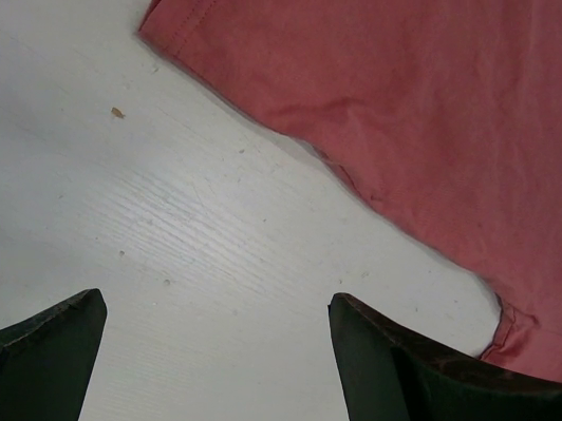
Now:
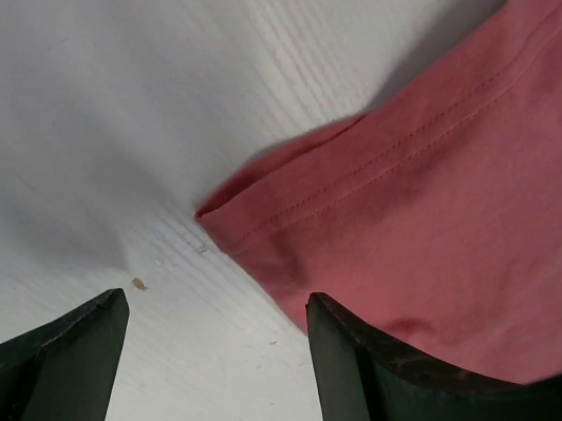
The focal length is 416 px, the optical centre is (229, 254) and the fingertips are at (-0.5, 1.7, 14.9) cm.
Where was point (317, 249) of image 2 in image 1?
[229, 23]
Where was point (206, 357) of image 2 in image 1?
[193, 179]
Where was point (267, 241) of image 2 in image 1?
[194, 34]
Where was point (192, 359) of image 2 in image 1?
[182, 183]
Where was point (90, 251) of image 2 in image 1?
[72, 90]
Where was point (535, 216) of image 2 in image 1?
out of view
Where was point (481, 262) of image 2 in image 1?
[378, 27]
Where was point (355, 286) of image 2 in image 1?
[278, 64]
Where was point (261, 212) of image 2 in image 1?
[182, 9]
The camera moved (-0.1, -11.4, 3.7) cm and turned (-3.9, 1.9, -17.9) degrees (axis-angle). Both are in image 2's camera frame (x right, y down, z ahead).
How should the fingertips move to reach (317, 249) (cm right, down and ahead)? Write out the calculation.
Same point in image 1: (229, 23)
Lens distortion: small
With the camera's turn undone = (229, 23) rotated by (3.9, -1.9, 17.9) degrees = (293, -5)
Disparity in y = -5 - 249 = -254 px
Pixels from centre = -5 - 254 = -259 px
Depth = (focal length × move down - pixels from centre × move ahead) / disparity = (416 × (-11.4) - (-259) × 3.7) / (-254) = (-4742.4 - (-958.3)) / (-254) = -3784.1 / (-254) = 14.9 cm
Right of the camera = (x - centre x) × depth / focal length = (317 - 229) × 14.9 / 416 = 3.2 cm
Down from the camera = (y - centre y) × depth / focal length = (249 - 254) × 14.9 / 416 = -0.2 cm
From the fingertips = (right, down, depth) - fingertips = (3.2, -0.2, 14.9) - (-0.5, 1.7, 14.9) = (3.7, -1.9, 0.0) cm
Between the fingers? maybe
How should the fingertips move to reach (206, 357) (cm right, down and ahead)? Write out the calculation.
Same point in image 1: (193, 179)
Lens distortion: small
With the camera's turn undone = (193, 179) rotated by (3.9, -1.9, 17.9) degrees = (208, 140)
Disparity in y = 140 - 357 = -217 px
Pixels from centre = 140 - 254 = -114 px
Depth = (focal length × move down - pixels from centre × move ahead) / disparity = (416 × (-11.4) - (-114) × 3.7) / (-217) = (-4742.4 - (-421.8)) / (-217) = -4320.6 / (-217) = 19.9 cm
Right of the camera = (x - centre x) × depth / focal length = (206 - 229) × 19.9 / 416 = -1.1 cm
Down from the camera = (y - centre y) × depth / focal length = (357 - 254) × 19.9 / 416 = 4.9 cm
From the fingertips = (right, down, depth) - fingertips = (-1.1, 4.9, 19.9) - (-0.5, 1.7, 14.9) = (-0.6, 3.2, 5.0) cm
Between the fingers? no
